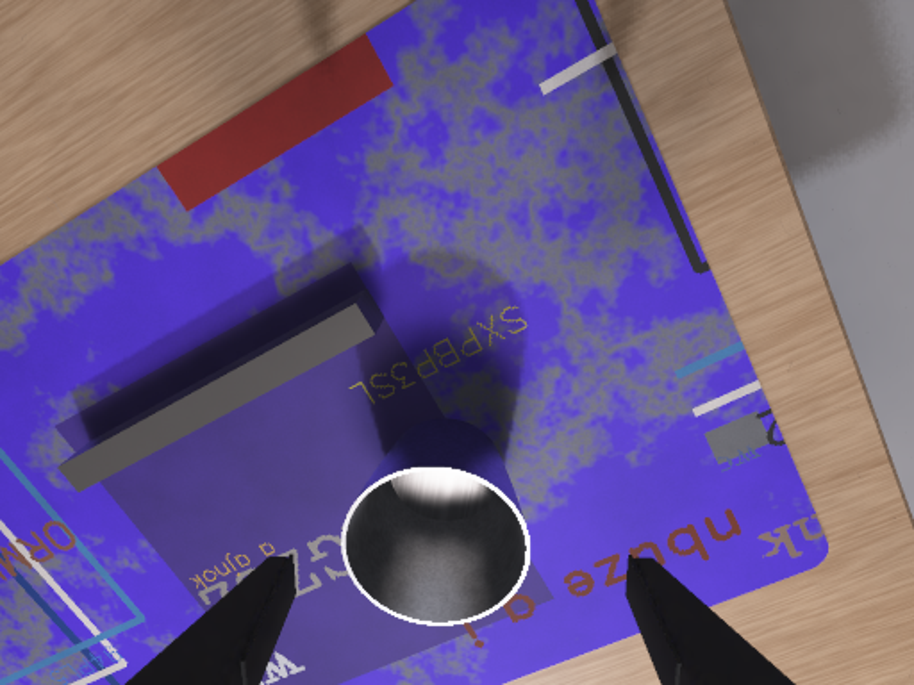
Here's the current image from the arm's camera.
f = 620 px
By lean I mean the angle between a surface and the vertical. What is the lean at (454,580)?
9°
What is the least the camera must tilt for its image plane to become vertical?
71°
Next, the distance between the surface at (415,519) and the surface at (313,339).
84 millimeters
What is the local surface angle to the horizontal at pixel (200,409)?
0°
